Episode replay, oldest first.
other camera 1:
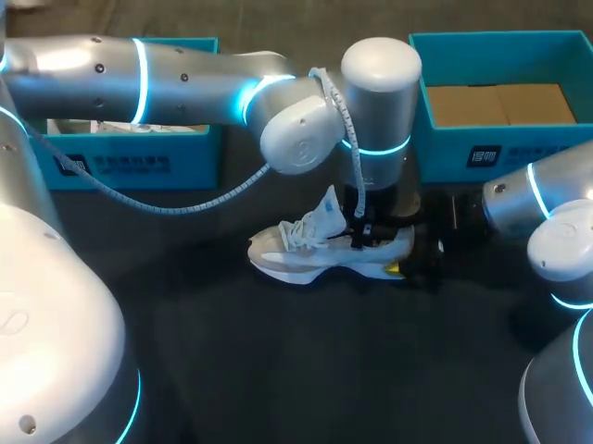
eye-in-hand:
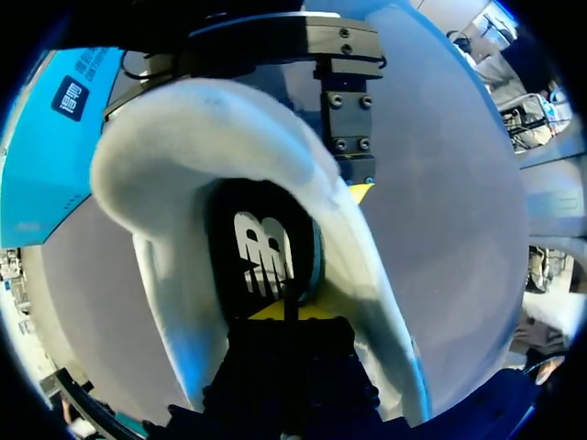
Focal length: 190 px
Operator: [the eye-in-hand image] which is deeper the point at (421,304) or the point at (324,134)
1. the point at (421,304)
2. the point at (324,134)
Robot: 1
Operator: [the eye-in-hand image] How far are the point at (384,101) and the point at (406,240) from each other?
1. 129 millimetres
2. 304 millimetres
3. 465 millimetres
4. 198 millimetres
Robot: 1
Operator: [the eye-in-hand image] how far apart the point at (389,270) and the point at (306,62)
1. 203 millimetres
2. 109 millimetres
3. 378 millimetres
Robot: 1
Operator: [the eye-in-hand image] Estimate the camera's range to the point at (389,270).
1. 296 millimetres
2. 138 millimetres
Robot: 2
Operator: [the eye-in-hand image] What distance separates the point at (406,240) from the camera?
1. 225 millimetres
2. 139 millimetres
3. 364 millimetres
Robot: 2
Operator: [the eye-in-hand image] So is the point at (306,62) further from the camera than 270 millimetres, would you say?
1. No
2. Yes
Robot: 1
